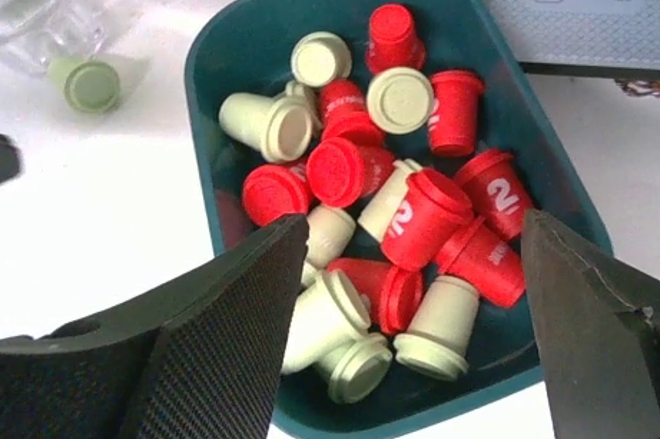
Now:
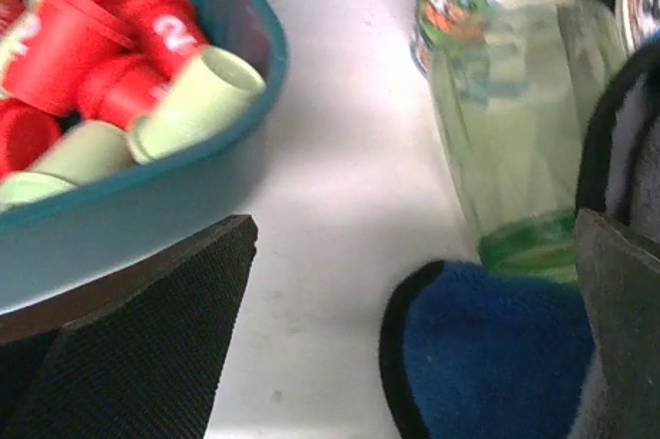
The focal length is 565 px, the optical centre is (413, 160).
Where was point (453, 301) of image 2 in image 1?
out of view
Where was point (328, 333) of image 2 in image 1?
out of view
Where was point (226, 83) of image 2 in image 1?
hidden
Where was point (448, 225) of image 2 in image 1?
out of view
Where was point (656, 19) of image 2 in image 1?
out of view
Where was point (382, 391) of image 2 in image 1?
out of view
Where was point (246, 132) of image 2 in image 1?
hidden
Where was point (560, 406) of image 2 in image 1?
out of view
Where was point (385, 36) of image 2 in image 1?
out of view
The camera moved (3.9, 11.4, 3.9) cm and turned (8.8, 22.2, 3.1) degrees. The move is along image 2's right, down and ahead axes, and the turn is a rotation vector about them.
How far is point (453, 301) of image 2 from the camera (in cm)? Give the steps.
In image 1: out of view, so can't triangulate
Depth by eye ≈ 20.9 cm
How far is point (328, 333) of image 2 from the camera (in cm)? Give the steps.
In image 1: out of view, so can't triangulate
Depth by eye ≈ 20.4 cm
